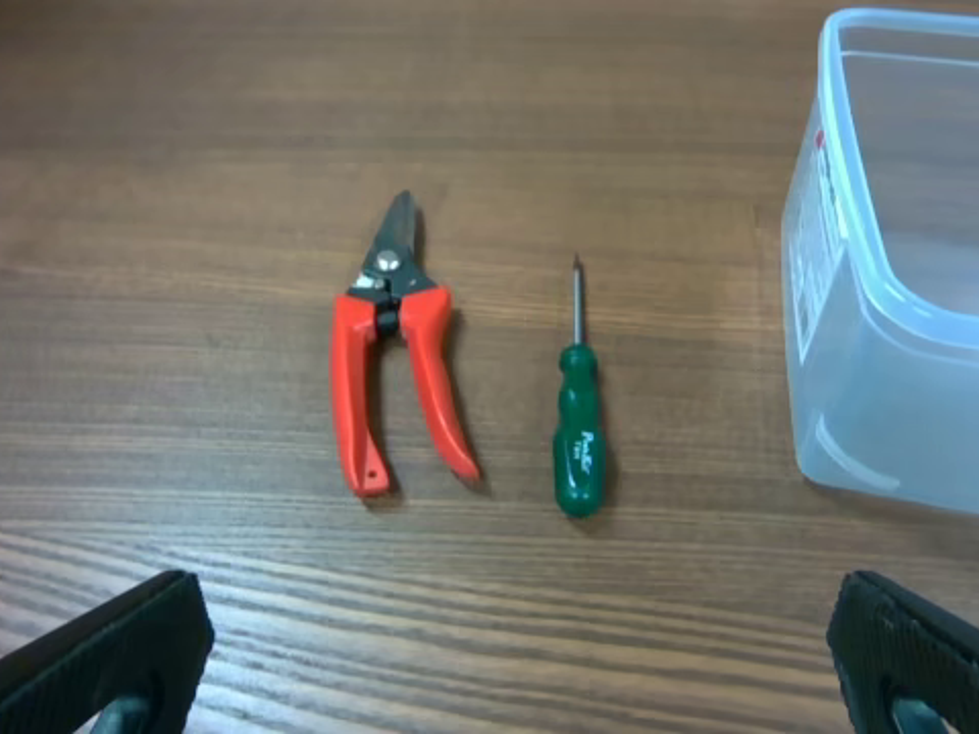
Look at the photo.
In camera coordinates, the green screwdriver has a depth of 24.6 cm.
From the hand's current position, the green screwdriver is to the right.
